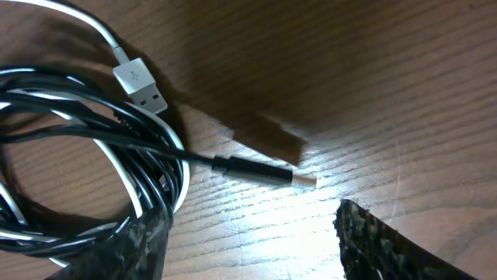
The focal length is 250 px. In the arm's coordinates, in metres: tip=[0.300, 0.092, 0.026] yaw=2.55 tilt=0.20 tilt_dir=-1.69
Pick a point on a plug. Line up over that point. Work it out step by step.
Plug: pixel (132, 73)
Spot straight below the gripper: (253, 187)
Gap right in the image ~ -0.054 m
Gap up in the image ~ 0.057 m
Image right, in the arm's axes = (cos(yaw), sin(yaw)) = (cos(2.55), sin(2.55)) = (-0.830, 0.558)
Image up, in the arm's axes = (-sin(yaw), cos(yaw)) = (-0.558, -0.830)
Move = gap right * image right + gap up * image up = -0.054 * (-0.830, 0.558) + 0.057 * (-0.558, -0.830) = (0.013, -0.077) m
Target = tip + move = (0.300, 0.092) + (0.013, -0.077) = (0.313, 0.015) m
Distance to move = sqrt(0.013**2 + (-0.077)**2) = 0.078 m
Lined up already (within 0.02 m)? 0.078 >= 0.02, so no
